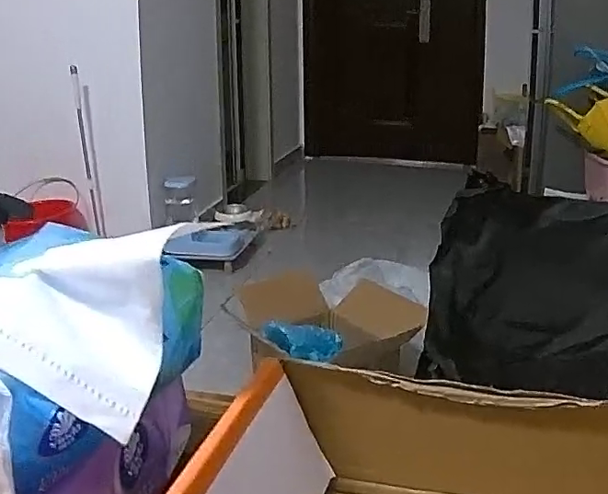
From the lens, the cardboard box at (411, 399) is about 12.0 inches away.
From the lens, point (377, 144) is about 183.7 inches away.
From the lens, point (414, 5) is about 170.2 inches away.
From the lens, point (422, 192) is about 151.4 inches away.
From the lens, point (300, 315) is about 71.2 inches away.
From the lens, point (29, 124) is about 104.8 inches away.
